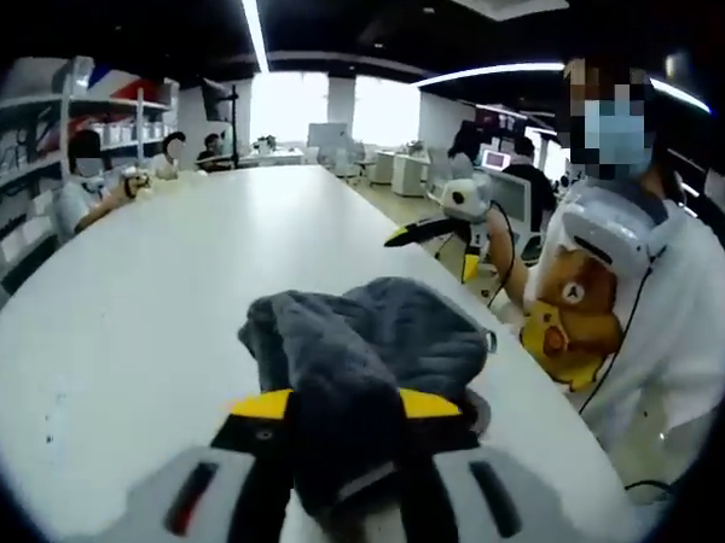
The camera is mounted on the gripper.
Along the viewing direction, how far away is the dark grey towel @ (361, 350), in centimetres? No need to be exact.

12 cm

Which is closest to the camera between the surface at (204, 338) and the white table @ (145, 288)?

the surface at (204, 338)

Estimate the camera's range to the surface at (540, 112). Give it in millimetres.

3875 mm

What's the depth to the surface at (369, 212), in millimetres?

719 mm

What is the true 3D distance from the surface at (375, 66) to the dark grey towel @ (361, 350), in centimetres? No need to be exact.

653 cm

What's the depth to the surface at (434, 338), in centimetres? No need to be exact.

17 cm

